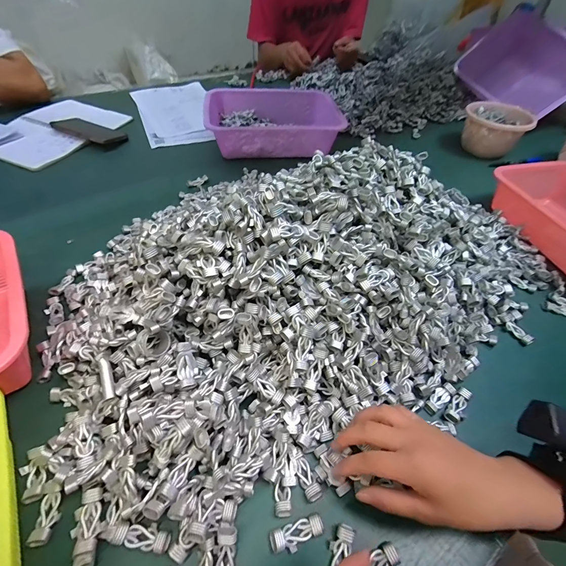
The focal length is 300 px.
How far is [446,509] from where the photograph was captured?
21.6 cm

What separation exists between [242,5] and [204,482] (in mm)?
2045

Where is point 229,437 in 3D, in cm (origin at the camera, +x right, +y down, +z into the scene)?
(-5.0, 14.4, 28.0)

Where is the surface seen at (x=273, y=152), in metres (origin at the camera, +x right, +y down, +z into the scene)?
(-0.021, -0.283, 0.648)

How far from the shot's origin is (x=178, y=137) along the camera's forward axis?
2.329 ft

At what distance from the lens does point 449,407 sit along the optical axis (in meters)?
0.330

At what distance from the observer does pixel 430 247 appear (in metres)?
0.382

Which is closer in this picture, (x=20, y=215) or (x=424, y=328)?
(x=424, y=328)

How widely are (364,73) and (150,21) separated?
1410 millimetres

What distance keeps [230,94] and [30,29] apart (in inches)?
54.62

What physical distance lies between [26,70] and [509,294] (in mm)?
1109

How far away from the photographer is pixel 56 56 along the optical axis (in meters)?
1.469

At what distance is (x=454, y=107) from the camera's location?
0.861 m

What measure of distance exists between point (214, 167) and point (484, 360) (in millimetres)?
590

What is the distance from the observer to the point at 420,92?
823 millimetres

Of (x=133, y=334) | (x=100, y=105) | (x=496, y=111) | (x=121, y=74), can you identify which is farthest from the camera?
(x=121, y=74)

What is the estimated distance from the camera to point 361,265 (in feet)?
1.099

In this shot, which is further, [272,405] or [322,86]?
[322,86]

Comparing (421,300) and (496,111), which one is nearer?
(421,300)

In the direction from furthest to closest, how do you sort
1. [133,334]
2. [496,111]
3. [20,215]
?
1. [496,111]
2. [20,215]
3. [133,334]

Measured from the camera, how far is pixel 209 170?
629 mm

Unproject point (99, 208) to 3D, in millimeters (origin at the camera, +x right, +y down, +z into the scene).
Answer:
(-345, -140, 565)

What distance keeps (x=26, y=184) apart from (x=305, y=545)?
727mm
